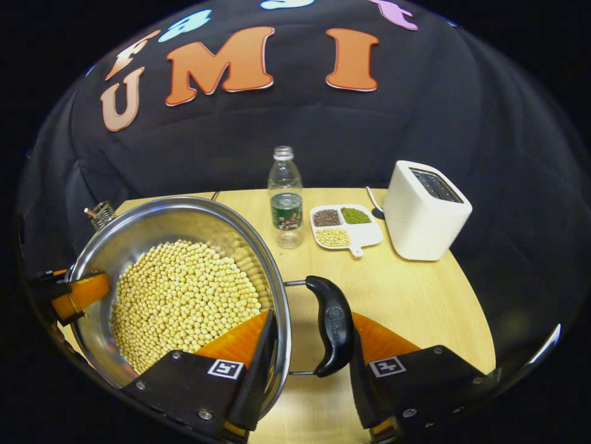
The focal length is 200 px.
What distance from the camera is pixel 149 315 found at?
144 mm

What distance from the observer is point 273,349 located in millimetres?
96

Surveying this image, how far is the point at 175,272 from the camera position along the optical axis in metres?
0.18

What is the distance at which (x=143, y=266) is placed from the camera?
0.597 feet

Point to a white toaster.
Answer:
(425, 209)

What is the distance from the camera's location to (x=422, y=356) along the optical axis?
0.05 m

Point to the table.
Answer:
(418, 303)

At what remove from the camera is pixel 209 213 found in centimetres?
17.6

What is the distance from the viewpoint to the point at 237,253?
18.5 cm

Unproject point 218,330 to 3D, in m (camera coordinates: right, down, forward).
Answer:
(-0.072, 0.111, 0.143)

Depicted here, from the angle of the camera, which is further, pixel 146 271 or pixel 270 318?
pixel 146 271

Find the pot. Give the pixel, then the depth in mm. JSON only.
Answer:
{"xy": [178, 212], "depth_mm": 185}

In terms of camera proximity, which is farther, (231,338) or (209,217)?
(209,217)

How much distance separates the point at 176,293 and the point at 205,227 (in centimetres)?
8.6

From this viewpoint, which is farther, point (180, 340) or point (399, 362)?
point (180, 340)

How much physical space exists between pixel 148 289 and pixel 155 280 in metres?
0.02

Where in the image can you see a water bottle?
[285,193]

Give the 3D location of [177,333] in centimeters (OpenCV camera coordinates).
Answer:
(-11.6, 12.1, 13.5)

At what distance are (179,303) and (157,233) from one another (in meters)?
0.10

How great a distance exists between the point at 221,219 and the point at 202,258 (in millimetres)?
65

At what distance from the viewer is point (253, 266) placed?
0.560 ft
